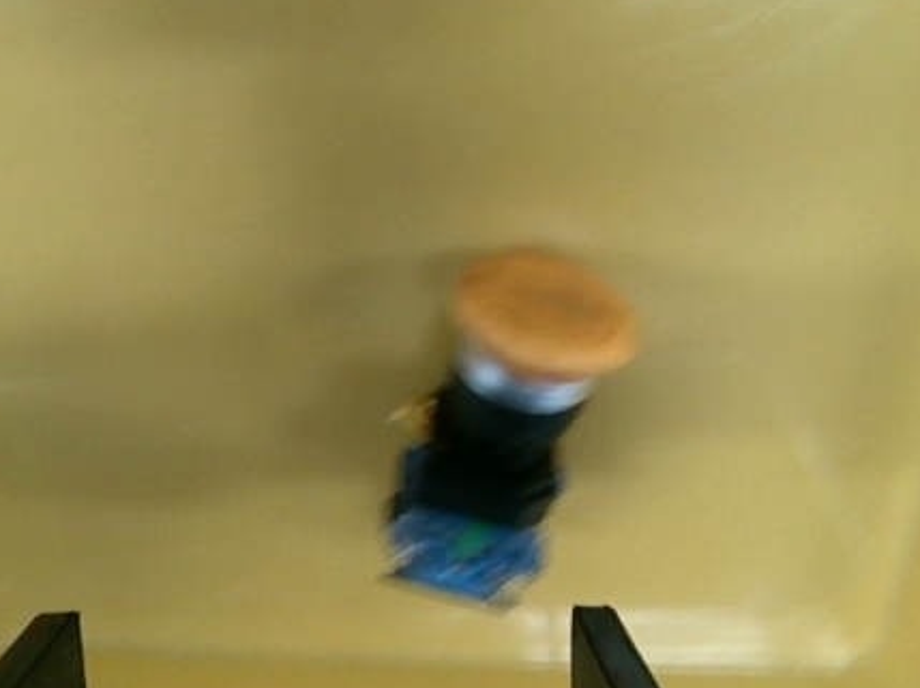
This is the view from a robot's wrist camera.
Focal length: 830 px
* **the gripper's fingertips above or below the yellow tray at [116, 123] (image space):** Below
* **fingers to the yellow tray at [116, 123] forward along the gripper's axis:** 2.7 cm
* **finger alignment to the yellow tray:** Left 4.6 cm; up 10.0 cm
